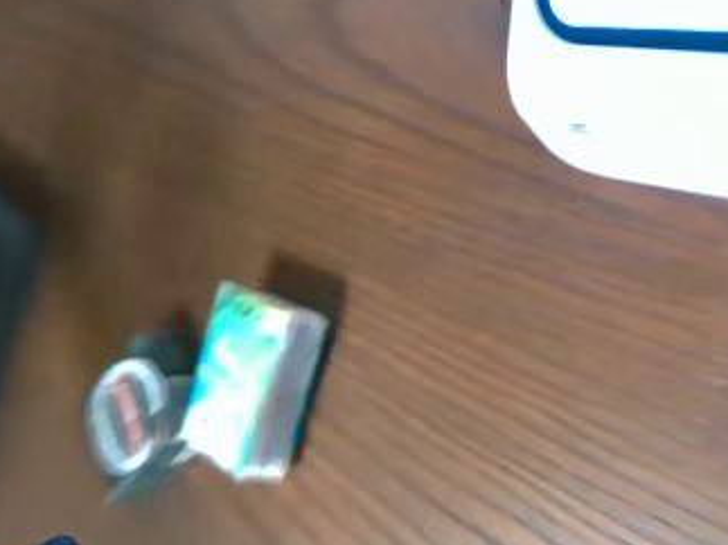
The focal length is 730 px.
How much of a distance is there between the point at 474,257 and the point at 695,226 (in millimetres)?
84

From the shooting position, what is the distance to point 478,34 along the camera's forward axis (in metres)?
0.30

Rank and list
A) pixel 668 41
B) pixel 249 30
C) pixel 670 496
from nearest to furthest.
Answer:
pixel 668 41 → pixel 670 496 → pixel 249 30

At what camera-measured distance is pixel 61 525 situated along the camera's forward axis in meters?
0.44

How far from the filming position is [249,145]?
37.9cm

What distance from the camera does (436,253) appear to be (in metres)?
0.29

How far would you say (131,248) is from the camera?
1.418ft

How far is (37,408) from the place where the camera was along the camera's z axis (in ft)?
1.55

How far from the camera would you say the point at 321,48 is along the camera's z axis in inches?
13.97

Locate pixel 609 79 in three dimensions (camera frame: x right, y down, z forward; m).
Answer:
(0.066, -0.051, 0.193)

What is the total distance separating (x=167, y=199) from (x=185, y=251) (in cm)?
3.6

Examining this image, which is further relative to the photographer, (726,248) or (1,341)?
(1,341)

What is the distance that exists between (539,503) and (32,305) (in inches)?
14.79

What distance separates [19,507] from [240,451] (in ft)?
0.82

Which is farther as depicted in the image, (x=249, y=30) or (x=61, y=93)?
(x=61, y=93)

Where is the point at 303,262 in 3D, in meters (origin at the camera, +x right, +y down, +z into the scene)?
(-0.027, -0.004, 0.342)

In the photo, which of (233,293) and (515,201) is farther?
(233,293)

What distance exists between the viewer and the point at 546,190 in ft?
0.88

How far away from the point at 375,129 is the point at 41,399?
0.962 feet

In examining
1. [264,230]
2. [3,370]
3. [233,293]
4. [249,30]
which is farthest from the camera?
[3,370]

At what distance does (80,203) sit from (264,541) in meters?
0.26

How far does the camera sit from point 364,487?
0.30 meters

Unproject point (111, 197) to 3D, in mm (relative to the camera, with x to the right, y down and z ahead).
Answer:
(-150, -45, 453)
